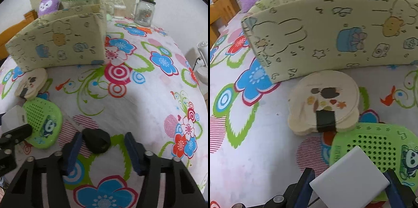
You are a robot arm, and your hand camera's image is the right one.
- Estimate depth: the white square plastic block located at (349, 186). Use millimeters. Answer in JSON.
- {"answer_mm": 83}
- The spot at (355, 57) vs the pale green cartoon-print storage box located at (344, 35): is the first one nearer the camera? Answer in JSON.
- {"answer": false}
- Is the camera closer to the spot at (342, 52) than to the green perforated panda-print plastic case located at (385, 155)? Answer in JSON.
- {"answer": false}
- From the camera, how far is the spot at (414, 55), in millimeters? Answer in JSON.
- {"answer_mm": 142}
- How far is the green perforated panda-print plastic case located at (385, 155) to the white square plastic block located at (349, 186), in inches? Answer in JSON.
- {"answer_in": 2.0}
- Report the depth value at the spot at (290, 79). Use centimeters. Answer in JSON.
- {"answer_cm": 18.3}
